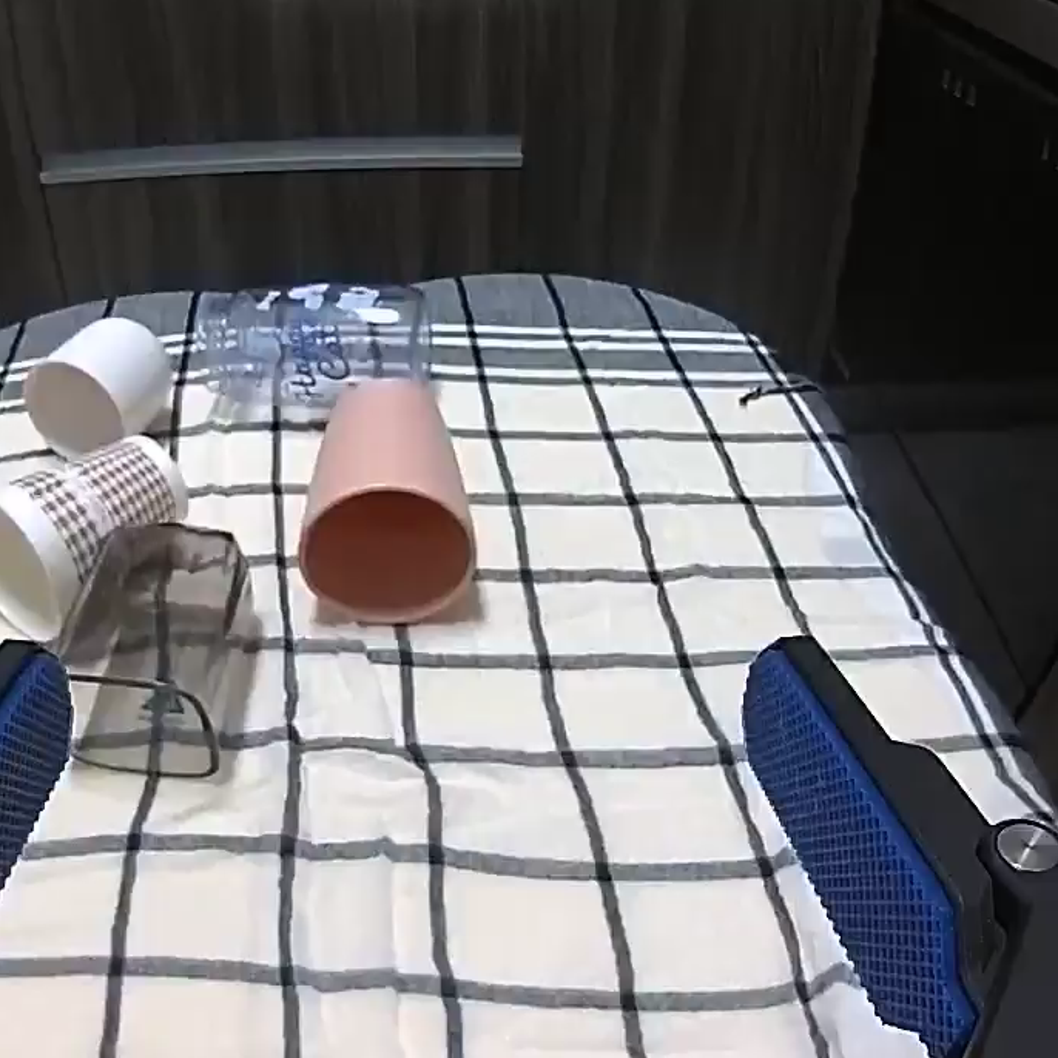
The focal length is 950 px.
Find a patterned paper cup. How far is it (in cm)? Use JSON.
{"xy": [36, 532], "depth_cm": 37.1}
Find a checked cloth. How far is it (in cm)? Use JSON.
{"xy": [472, 1014], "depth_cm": 25.7}
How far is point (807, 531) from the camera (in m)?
0.442
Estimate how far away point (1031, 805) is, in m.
0.289
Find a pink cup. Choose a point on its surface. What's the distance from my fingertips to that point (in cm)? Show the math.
Where the fingertips would meet: pixel (409, 651), depth ≈ 12.9 cm
Pink cup: pixel (387, 546), depth ≈ 42.5 cm
Ahead = object depth − fingertip depth = 42.5 − 12.9 = 29.6 cm
Right of the fingertips ≈ -0.7 cm
Down from the fingertips ≈ 3.4 cm
Distance = √(ahead² + right² + down²) = √(29.6² + (-0.7)² + 3.4²) = 29.8 cm
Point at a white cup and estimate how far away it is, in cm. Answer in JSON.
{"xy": [96, 386], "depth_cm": 47.9}
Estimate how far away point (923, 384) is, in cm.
87.9
